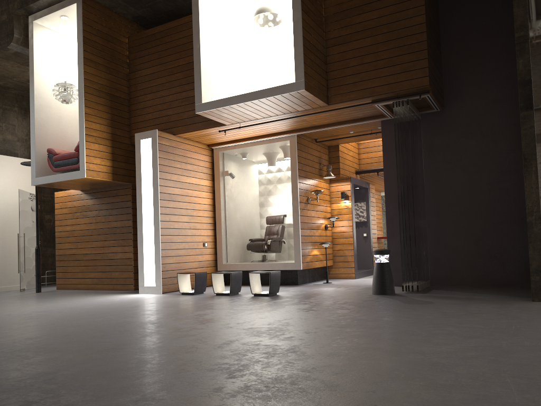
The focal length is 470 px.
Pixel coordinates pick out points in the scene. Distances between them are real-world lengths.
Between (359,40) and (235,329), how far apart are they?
518 centimetres

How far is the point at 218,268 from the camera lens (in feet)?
33.4

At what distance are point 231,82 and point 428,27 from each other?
3457mm

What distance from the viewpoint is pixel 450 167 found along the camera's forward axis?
8.05 meters

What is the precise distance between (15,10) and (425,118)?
8356 mm

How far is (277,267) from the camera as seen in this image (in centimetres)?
947

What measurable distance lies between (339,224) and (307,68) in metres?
4.46

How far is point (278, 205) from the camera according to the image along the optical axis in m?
11.4

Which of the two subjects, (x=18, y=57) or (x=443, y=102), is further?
(x=18, y=57)

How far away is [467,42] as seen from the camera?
7958 mm

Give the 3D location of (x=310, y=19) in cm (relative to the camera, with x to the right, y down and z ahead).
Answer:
(61, -319, 721)

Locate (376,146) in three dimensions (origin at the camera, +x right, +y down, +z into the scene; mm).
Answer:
(2667, -2009, 11722)

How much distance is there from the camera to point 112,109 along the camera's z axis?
9.42m

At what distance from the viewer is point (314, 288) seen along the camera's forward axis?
8621 mm

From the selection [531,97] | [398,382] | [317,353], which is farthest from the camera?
[531,97]

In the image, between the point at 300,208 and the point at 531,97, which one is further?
the point at 300,208

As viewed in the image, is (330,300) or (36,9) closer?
(330,300)

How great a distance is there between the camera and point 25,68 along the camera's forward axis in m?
10.7

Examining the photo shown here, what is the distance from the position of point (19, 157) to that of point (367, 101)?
939cm

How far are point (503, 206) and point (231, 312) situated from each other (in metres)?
4.88

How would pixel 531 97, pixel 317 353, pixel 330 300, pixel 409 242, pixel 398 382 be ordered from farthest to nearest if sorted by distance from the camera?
pixel 409 242, pixel 330 300, pixel 531 97, pixel 317 353, pixel 398 382

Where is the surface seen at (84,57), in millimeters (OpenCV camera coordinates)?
(-3539, -3210, 8892)

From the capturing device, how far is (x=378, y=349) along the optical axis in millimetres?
3427
